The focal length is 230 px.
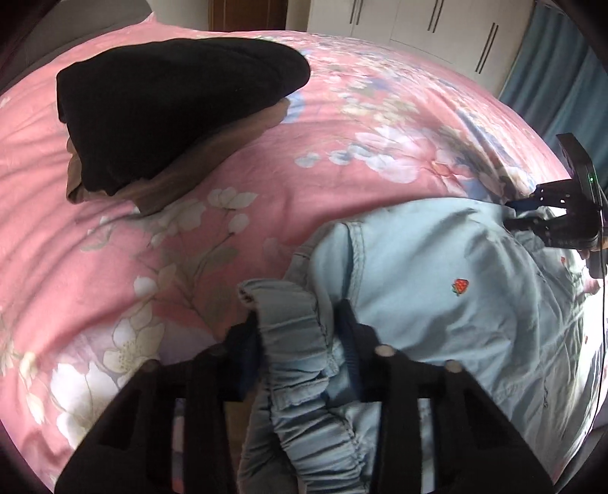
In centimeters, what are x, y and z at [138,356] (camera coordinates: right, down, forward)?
(-9.4, 6.1, 9.5)

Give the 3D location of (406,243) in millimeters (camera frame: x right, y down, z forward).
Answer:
(66, -3, 142)

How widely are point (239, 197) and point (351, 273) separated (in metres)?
0.093

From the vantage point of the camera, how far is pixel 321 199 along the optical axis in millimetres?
164

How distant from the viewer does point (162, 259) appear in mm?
132

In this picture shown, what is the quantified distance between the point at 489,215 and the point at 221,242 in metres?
0.246

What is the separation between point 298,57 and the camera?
19.0cm

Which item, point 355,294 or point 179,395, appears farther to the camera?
point 355,294

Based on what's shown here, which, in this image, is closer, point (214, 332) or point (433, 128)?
point (214, 332)

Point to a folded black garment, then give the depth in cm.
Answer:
(171, 106), 13.2 cm

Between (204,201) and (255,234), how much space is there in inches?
1.92

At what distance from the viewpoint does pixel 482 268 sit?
0.141 m

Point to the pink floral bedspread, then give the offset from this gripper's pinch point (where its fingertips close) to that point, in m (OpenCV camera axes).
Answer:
(190, 228), offset (-0.078, -0.048, 0.014)

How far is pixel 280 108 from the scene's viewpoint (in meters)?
0.221

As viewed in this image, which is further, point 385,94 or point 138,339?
point 385,94

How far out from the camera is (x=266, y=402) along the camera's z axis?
0.288 feet

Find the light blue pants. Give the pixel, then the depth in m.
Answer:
(437,274), 0.139 m

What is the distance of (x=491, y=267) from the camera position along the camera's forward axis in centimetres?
13.8

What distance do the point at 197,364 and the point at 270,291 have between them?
0.048 metres

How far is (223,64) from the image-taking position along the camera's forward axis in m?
0.151
